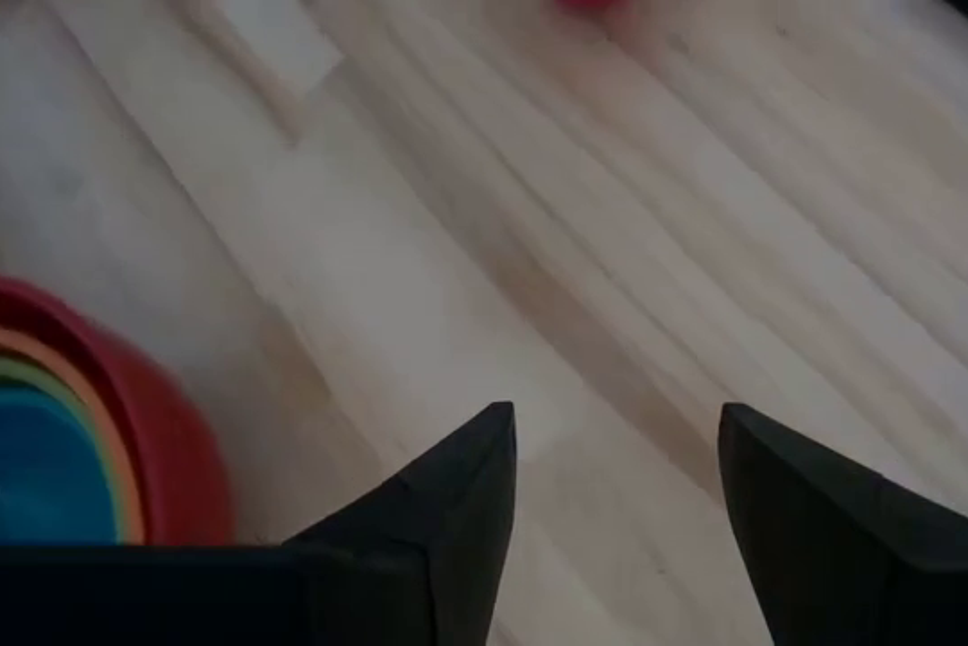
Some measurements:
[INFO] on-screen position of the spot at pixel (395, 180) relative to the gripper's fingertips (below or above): Above.
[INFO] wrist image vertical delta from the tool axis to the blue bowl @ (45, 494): 14.0 centimeters down.
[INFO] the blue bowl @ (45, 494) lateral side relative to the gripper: Left.
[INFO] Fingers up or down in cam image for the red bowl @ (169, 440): Down.
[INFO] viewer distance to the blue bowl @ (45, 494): 31.4 centimeters.
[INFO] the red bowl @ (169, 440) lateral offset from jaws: 17.3 centimeters to the left.
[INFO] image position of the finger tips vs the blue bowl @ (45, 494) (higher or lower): Higher.
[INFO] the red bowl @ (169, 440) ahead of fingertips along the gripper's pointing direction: 11.3 centimeters.
